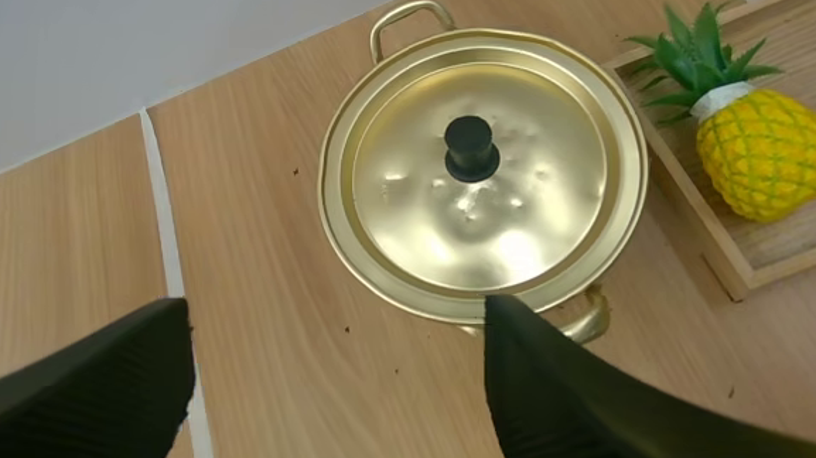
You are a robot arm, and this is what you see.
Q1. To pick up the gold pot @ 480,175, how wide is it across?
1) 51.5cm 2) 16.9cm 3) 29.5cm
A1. 2

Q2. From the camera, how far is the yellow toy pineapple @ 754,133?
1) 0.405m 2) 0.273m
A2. 2

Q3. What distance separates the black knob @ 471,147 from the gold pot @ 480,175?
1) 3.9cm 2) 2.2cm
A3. 2

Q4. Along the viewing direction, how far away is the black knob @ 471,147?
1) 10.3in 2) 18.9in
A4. 1

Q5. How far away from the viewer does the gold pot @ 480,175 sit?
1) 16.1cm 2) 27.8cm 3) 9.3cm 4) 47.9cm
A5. 2

